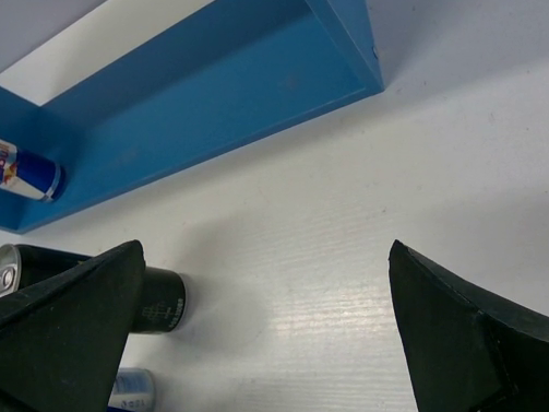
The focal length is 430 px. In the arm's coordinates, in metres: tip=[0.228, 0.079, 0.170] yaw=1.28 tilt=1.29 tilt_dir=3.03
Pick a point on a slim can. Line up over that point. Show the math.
Slim can: at (133, 395)
Going straight down, the gripper lands at: (409, 307)
Error right in the picture ≈ -0.222 m
Error up in the picture ≈ -0.059 m
Picture right, in the arm's axes = (cos(yaw), sin(yaw)) = (cos(1.28), sin(1.28)) = (0.287, 0.958)
Picture up, in the arm's axes = (-sin(yaw), cos(yaw)) = (-0.958, 0.287)
Move = error right * picture right + error up * picture up = -0.222 * (0.287, 0.958) + (-0.059) * (-0.958, 0.287) = (-0.007, -0.230) m
New position = tip + move = (0.228, 0.079) + (-0.007, -0.230) = (0.221, -0.151) m
Distance to move = sqrt((-0.007)^2 + (-0.230)^2) = 0.230 m
Already lined up (within 0.02 m)? 0.230 >= 0.02, so no
